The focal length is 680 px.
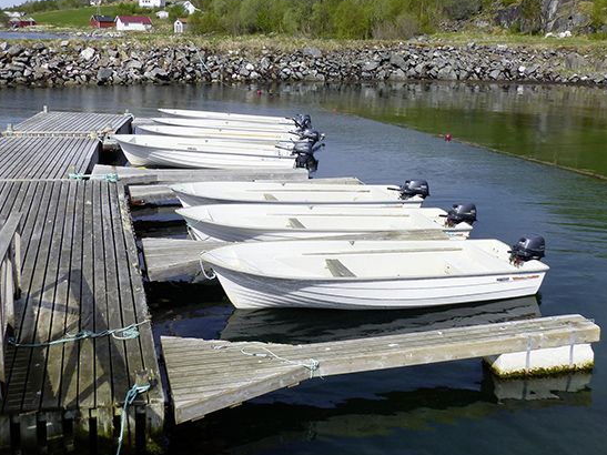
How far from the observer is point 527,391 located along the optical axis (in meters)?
9.48

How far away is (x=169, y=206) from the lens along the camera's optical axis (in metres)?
19.2

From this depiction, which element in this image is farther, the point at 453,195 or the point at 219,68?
the point at 219,68

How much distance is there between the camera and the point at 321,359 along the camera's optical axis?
332 inches

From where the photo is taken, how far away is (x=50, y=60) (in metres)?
49.8

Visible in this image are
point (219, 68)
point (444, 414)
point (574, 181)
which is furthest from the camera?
point (219, 68)

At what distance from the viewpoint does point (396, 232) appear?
45.5ft

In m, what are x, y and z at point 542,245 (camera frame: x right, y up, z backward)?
(4.41, -0.34, -12.44)

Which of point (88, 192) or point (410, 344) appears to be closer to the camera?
point (410, 344)

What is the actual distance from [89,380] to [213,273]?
5.19 meters

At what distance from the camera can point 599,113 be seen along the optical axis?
1639 inches

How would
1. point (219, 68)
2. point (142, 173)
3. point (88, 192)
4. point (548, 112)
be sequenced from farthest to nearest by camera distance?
point (219, 68)
point (548, 112)
point (142, 173)
point (88, 192)

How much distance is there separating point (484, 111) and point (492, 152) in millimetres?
14319

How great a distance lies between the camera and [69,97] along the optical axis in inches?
1650

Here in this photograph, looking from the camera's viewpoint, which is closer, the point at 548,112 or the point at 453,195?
the point at 453,195

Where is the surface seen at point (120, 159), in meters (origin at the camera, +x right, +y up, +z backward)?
(-6.49, 2.43, -24.29)

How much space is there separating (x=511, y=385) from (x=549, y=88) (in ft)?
173

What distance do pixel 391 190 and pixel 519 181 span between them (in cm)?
750

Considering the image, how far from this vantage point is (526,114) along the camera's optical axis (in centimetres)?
4054

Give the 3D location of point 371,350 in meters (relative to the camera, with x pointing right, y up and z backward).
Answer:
(0.87, -1.56, -8.75)

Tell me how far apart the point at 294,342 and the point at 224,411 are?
224 cm

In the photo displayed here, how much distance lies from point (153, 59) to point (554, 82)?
35609mm

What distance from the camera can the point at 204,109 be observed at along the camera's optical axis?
38.1m
